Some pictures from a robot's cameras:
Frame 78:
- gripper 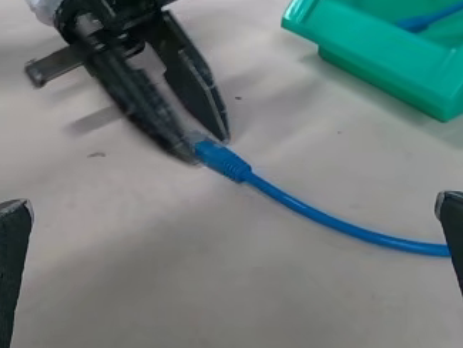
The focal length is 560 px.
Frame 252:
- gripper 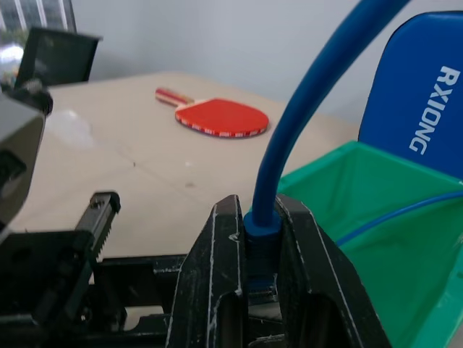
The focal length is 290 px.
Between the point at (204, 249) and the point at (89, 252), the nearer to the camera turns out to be the point at (204, 249).
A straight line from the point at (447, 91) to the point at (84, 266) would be 34.1 cm long.
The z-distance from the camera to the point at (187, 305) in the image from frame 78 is 19.5 cm.
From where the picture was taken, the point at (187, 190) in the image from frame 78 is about 24.3 cm away.
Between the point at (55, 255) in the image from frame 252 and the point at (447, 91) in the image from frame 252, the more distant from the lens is the point at (447, 91) in the image from frame 252.
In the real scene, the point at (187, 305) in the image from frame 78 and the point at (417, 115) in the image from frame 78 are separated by 16.6 cm, point to point.
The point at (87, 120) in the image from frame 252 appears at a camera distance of 46.2 cm.
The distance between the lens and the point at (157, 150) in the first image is 26.5 cm.
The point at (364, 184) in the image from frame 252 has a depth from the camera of 24.5 cm.
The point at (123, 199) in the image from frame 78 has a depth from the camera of 23.8 cm.
